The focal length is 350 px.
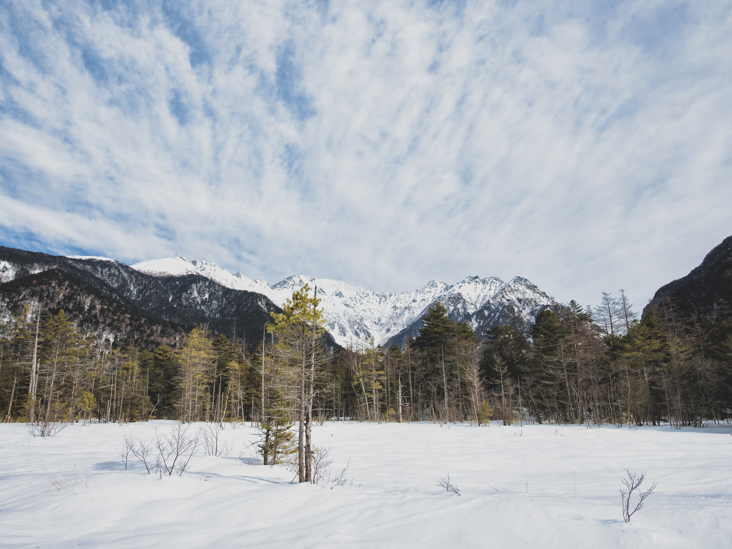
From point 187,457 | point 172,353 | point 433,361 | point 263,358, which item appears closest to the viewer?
point 187,457

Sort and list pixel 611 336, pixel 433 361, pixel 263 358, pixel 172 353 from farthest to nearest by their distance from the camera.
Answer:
1. pixel 172 353
2. pixel 433 361
3. pixel 611 336
4. pixel 263 358

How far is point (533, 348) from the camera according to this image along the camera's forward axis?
38.4 metres

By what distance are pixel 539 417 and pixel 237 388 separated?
33410 mm

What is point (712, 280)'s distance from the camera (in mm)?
66393

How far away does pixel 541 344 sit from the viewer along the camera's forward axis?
3595 cm

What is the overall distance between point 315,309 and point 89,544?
834 centimetres

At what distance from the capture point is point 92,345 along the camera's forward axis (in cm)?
4873

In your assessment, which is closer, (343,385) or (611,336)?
(611,336)

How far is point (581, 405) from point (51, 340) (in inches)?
2053

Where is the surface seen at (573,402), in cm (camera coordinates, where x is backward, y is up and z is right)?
(-3395, -1247, 2022)

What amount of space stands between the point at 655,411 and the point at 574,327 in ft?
32.3

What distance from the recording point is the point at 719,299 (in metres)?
61.4

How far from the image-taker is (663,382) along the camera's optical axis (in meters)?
29.2

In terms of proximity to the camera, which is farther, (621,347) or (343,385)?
(343,385)

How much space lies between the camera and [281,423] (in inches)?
567

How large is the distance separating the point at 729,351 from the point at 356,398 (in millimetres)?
42677

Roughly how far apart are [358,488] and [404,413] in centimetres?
3847

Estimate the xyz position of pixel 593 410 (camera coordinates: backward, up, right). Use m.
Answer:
(-31.79, -12.43, 20.74)

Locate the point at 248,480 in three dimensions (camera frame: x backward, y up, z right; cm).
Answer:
(-1013, -592, -335)

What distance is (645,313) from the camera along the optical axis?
52361 millimetres

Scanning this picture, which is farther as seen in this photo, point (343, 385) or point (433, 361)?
point (343, 385)

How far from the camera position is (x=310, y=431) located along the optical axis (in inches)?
385
